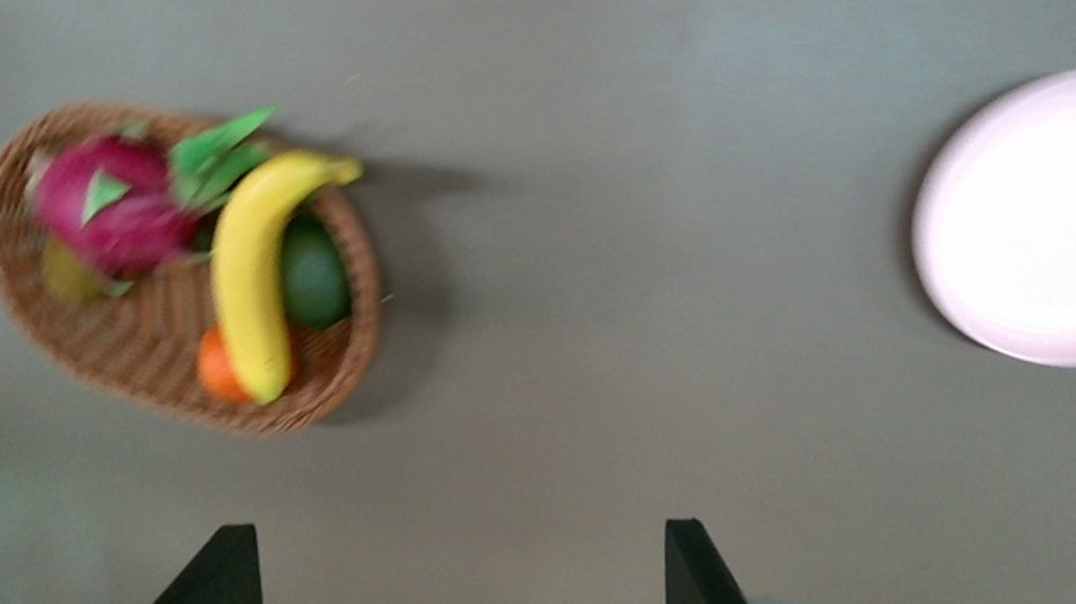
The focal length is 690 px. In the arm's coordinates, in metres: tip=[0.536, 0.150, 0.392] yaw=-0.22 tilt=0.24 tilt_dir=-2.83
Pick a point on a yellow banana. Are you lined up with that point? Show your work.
Yellow banana: pixel (256, 215)
Going straight down, the gripper lands at: (593, 241)
Offset right in the picture ≈ -0.219 m
Offset up in the picture ≈ 0.032 m
Picture right, in the arm's axes = (cos(yaw), sin(yaw)) = (cos(-0.22), sin(-0.22)) = (0.976, -0.218)
Picture up, in the arm's axes = (-sin(yaw), cos(yaw)) = (0.218, 0.976)
Move = offset right × picture right + offset up × picture up = -0.219 × (0.976, -0.218) + 0.032 × (0.218, 0.976) = (-0.207, 0.079) m
Goal = tip + move = (0.536, 0.150) + (-0.207, 0.079) = (0.329, 0.229) m
Length of the move = √((-0.207)² + 0.079²) = 0.222 m
Lined up (within 0.02 m)? 0.222 ≥ 0.02, so no
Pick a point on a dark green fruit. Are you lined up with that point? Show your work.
Dark green fruit: pixel (315, 283)
Going straight down, the gripper lands at: (593, 241)
Offset right in the picture ≈ -0.197 m
Offset up in the picture ≈ -0.022 m
Picture right, in the arm's axes = (cos(yaw), sin(yaw)) = (cos(-0.22), sin(-0.22)) = (0.976, -0.218)
Picture up, in the arm's axes = (-sin(yaw), cos(yaw)) = (0.218, 0.976)
Move = offset right × picture right + offset up × picture up = -0.197 × (0.976, -0.218) + (-0.022) × (0.218, 0.976) = (-0.197, 0.021) m
Goal = tip + move = (0.536, 0.150) + (-0.197, 0.021) = (0.339, 0.171) m
Length of the move = √((-0.197)² + 0.021²) = 0.198 m
Lined up (within 0.02 m)? 0.198 ≥ 0.02, so no
